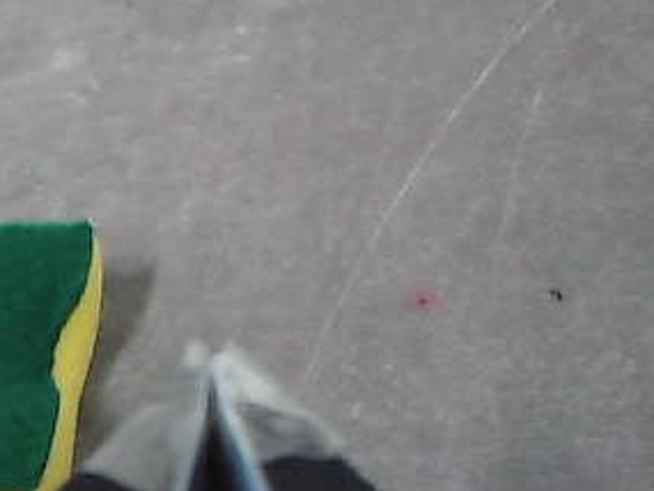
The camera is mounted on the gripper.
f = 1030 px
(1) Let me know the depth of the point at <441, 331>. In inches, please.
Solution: roughly 11.8 inches
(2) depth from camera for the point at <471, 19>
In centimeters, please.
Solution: roughly 43.3 centimeters
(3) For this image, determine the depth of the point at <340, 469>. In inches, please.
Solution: roughly 3.9 inches
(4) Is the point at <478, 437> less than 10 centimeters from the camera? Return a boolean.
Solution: false
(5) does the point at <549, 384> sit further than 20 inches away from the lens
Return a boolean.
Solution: false
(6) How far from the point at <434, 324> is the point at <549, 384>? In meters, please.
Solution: roughly 0.037 meters
